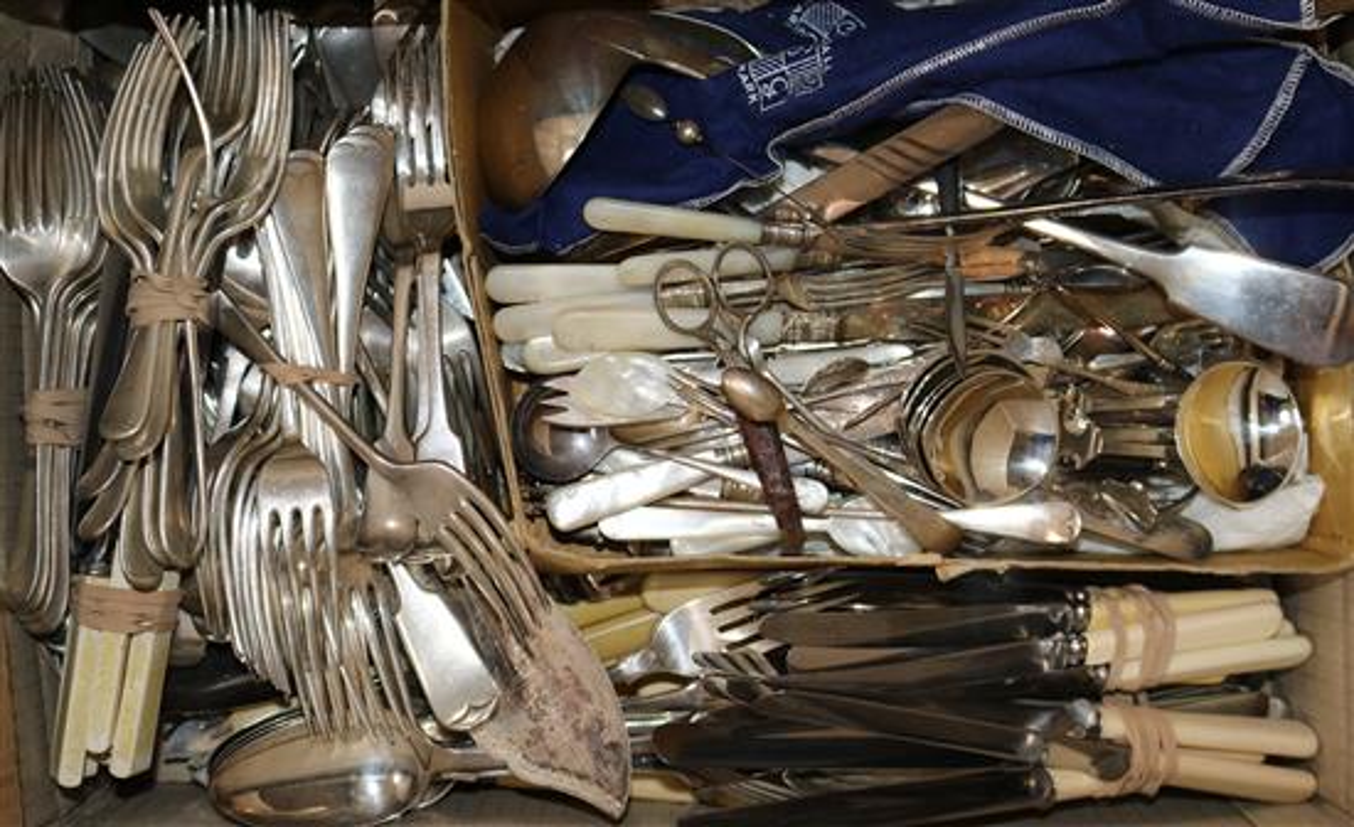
[request] Report the depth value at the knife located at (1017, 621).
[reply] That's 0.777 m.
[request] How far away from the viewer does the serving ladle located at (1239, 431) sit?
[reply] The camera is 0.781 m from the serving ladle located at (1239, 431).
[request] what is distance between the serving ladle located at (1239, 431) and the fork located at (422, 220)
[reply] I get 0.347 m.
[request] i need the depth for the spoon bowl located at (552, 441)
[reply] Roughly 0.801 m.
[request] How much distance separates the camera from the fork located at (422, 220)?
[reply] Close to 0.803 m.
[request] How distant is the ladle bowl located at (579, 87) from the surface at (183, 658)?
[reply] About 0.295 m apart.
[request] depth of the ladle bowl located at (579, 87)
[reply] About 0.792 m.
